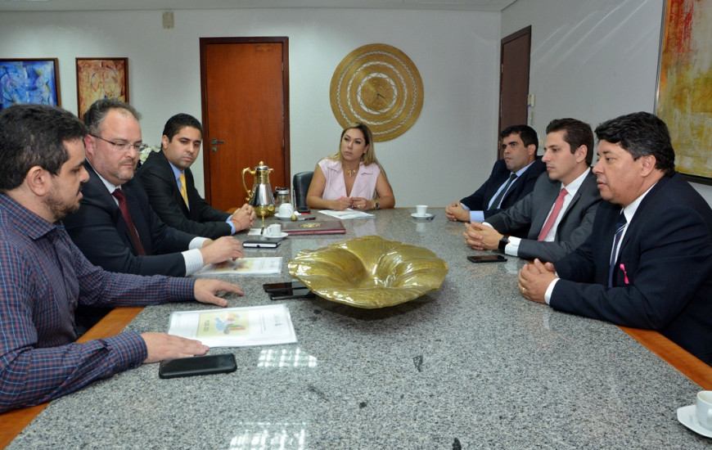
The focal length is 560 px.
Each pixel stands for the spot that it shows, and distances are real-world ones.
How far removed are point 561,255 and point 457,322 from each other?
94 centimetres

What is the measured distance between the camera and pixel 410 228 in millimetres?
2873

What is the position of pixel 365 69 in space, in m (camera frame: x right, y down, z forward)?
(0.10, -1.68, 6.05)

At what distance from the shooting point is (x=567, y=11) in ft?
14.0

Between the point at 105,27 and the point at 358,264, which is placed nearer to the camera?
the point at 358,264

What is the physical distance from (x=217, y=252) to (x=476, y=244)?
1062mm

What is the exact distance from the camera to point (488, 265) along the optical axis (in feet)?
6.75

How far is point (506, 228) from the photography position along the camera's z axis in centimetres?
296

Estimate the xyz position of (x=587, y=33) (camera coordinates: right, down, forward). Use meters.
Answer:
(1.65, -1.36, 3.99)

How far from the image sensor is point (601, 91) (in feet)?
12.5

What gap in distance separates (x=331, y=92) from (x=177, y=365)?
5.23 m

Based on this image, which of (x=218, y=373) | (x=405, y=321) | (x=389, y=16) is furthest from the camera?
(x=389, y=16)

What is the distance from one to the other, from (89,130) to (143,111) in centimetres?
443

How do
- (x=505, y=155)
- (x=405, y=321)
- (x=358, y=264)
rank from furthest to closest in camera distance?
(x=505, y=155), (x=358, y=264), (x=405, y=321)

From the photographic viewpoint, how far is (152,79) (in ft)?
20.0

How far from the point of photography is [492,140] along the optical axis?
6238 millimetres

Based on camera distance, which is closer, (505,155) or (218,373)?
(218,373)

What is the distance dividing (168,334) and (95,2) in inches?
211

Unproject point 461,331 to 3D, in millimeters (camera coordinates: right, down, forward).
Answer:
(260, 262, 1370)

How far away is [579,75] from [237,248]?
10.5ft

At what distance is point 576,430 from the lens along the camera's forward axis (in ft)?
3.02

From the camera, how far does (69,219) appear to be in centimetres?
174

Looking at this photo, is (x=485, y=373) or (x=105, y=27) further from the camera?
(x=105, y=27)
